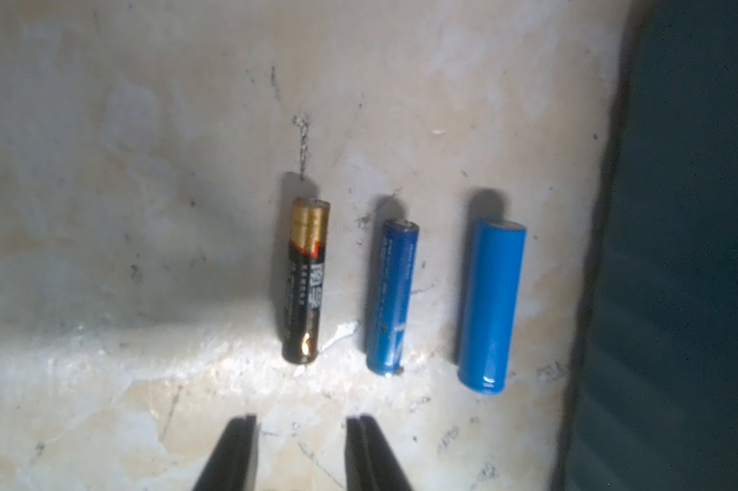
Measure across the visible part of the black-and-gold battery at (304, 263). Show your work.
Physical span: about 4.4 cm
Opposite edges: (297, 364), (310, 198)
Apparent span = sqrt((310 - 297)^2 + (364 - 198)^2) = 167 px
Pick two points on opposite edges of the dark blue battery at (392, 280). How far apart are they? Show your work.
Physical span: about 4.3 cm
Opposite edges: (379, 374), (401, 219)
Apparent span = sqrt((401 - 379)^2 + (374 - 219)^2) = 157 px
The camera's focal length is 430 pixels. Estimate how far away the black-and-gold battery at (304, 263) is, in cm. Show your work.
Distance from the camera = focal length * physical span / apparent span = 430 * 4.4 / 167 = 11.3 cm
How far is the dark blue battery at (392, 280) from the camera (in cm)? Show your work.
Distance from the camera = focal length * physical span / apparent span = 430 * 4.3 / 157 = 11.8 cm
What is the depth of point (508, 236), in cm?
12.0
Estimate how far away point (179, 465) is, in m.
0.126
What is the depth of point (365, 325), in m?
0.129
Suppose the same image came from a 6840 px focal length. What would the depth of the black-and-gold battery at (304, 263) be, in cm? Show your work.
Distance from the camera = focal length * physical span / apparent span = 6840 * 4.4 / 167 = 180.2 cm
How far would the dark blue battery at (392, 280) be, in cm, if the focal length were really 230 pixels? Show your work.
Distance from the camera = focal length * physical span / apparent span = 230 * 4.3 / 157 = 6.3 cm
